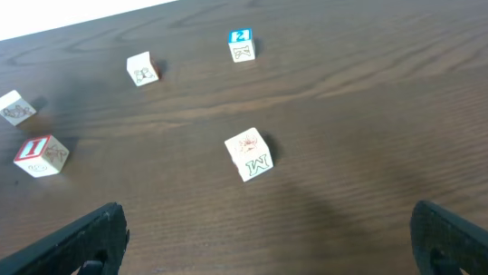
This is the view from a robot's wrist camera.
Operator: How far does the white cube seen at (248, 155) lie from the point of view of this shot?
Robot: Roughly 25.0 cm
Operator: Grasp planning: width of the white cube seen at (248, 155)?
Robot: Roughly 3.2 cm
